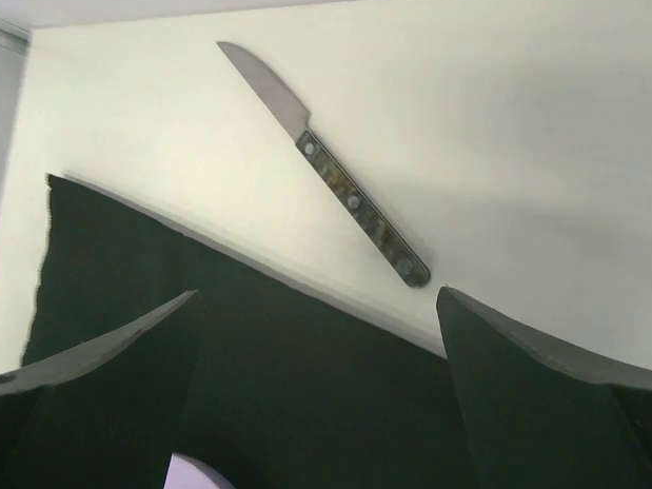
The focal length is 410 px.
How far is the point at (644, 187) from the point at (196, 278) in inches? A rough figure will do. 10 inches
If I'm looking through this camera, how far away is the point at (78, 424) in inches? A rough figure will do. 3 inches
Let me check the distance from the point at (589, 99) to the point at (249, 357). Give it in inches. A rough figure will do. 9 inches
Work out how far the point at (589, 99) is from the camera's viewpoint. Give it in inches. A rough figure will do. 7 inches
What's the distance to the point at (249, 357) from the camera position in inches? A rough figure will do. 10 inches
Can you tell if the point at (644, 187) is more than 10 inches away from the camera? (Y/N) N
